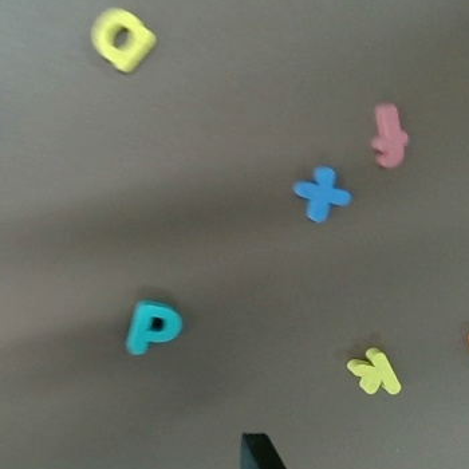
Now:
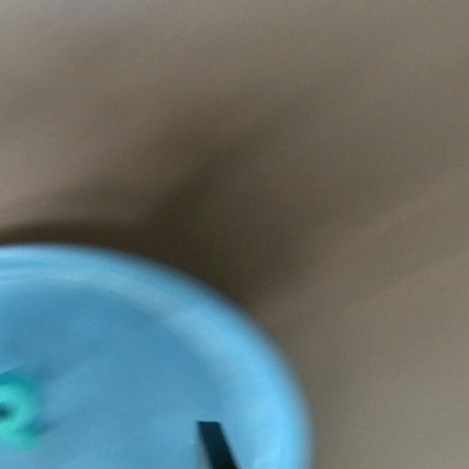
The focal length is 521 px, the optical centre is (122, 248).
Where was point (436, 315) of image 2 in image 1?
out of view
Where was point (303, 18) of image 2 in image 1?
out of view
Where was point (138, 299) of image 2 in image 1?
out of view
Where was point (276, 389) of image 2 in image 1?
out of view
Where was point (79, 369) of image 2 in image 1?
out of view
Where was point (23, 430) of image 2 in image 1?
out of view
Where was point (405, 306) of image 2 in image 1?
out of view
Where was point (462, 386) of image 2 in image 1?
out of view
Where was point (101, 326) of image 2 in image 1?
out of view
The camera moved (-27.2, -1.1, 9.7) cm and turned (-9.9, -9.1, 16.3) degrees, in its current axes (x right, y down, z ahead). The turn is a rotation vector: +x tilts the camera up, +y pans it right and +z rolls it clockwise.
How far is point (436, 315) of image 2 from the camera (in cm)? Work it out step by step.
Same point in image 1: out of view, so can't triangulate
Depth: about 20.0 cm
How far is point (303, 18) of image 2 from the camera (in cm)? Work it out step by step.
Same point in image 1: out of view, so can't triangulate
Depth: about 15.7 cm
